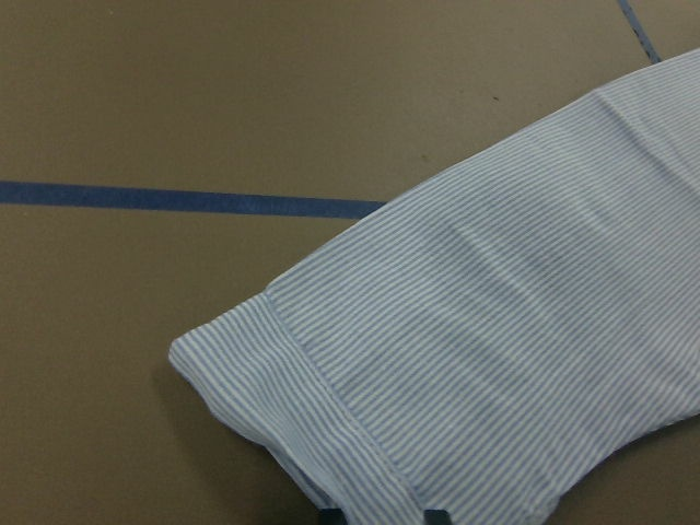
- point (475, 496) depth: 6.6 in
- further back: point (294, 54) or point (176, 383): point (294, 54)
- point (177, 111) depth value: 8.8 in
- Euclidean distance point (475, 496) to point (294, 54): 8.6 in
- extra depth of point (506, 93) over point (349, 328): 4.0 in
